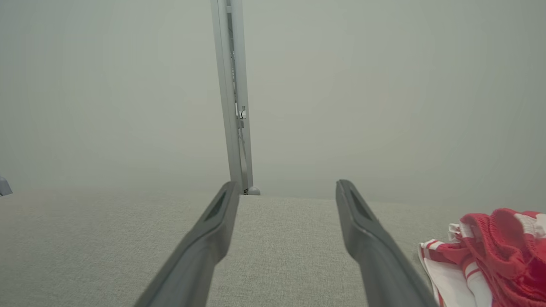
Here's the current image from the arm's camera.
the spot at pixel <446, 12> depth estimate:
56.3 cm
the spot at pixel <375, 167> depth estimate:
70.1 cm
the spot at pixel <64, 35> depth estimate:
75.7 cm
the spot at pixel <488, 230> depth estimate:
25.9 cm
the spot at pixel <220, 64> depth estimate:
70.5 cm
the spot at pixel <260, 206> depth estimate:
42.1 cm
